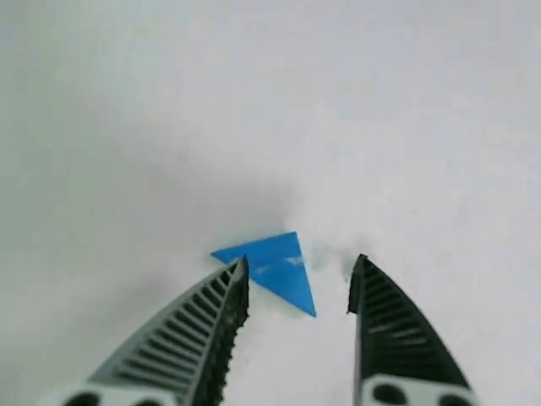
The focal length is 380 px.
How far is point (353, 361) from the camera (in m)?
0.15
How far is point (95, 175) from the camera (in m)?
0.14
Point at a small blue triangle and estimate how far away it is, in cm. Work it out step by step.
Position in the image: (275, 265)
Edge pixels: (263, 285), (295, 232)
Size in the image = sqrt((295 - 263)**2 + (285 - 232)**2) = 62 px
True size ~ 2.4 cm
Depth = focal length * true size / size in the image = 380 * 2.4 / 62 = 14.7 cm
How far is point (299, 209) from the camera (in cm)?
15.4
